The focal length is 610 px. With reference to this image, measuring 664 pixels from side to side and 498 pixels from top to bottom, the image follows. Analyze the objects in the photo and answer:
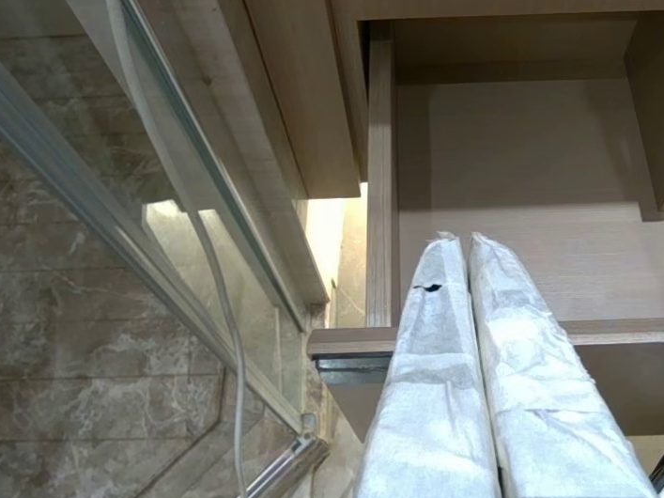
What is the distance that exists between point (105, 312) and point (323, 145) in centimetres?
40.6

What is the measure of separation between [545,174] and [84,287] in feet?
1.980

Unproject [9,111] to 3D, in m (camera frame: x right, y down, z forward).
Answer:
(-0.122, -0.052, 0.250)

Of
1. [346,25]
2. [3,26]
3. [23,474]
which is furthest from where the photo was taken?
[23,474]

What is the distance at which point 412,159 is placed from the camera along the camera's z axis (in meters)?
0.600

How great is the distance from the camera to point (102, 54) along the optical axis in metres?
0.310

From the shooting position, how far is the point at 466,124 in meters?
0.615

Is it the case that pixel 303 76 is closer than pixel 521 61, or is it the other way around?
pixel 303 76

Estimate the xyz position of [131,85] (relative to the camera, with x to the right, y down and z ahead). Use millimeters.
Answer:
(-97, -79, 314)

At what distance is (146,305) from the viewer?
807mm

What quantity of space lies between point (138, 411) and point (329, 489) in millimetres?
246

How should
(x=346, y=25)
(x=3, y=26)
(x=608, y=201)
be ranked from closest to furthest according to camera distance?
(x=3, y=26) < (x=346, y=25) < (x=608, y=201)

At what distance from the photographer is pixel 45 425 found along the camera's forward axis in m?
0.741

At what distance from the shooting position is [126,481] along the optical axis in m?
0.697

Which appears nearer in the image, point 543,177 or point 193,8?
point 193,8

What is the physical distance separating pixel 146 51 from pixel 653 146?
0.452 metres

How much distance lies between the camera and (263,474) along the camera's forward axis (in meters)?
0.668

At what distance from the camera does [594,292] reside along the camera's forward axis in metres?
0.519

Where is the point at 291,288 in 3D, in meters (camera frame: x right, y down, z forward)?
(-0.044, 0.045, 0.683)

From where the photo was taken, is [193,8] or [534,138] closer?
[193,8]

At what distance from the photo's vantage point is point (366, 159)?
60.0cm

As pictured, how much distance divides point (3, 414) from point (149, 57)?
22.58 inches

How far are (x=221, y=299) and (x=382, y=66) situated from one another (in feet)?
0.764
